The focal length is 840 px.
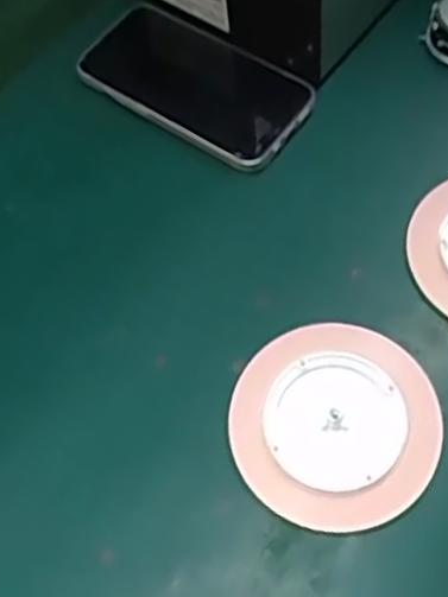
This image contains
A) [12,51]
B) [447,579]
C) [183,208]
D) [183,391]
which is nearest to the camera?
[447,579]

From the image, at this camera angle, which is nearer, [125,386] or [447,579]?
[447,579]

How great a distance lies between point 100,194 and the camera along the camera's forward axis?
1.609ft

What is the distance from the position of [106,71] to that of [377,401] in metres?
0.266

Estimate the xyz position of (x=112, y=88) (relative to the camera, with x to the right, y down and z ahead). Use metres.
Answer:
(-0.071, -0.132, 0.520)

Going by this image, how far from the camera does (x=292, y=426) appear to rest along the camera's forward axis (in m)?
0.417

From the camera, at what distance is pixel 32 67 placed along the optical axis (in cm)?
55.3

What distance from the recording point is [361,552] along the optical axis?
0.396 meters

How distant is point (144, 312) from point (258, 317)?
0.201 feet

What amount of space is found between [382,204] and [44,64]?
9.54 inches

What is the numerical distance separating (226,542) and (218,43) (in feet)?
1.024

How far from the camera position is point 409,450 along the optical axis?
0.410 metres

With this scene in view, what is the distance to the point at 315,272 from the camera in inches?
18.59

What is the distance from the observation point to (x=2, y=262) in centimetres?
48.2

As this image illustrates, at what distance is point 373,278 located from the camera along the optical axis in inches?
18.18

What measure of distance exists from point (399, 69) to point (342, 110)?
0.048 meters

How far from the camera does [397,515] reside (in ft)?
1.313

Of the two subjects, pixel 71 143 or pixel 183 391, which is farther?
pixel 71 143

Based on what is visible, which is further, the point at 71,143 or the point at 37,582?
the point at 71,143

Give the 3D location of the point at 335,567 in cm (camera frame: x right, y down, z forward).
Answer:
(5.1, 12.1, 39.4)

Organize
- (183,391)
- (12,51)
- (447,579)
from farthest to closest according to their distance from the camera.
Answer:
(12,51) > (183,391) > (447,579)

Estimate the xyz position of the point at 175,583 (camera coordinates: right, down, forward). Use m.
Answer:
(-0.022, 0.127, 0.395)

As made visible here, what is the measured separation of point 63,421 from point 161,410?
1.93 inches
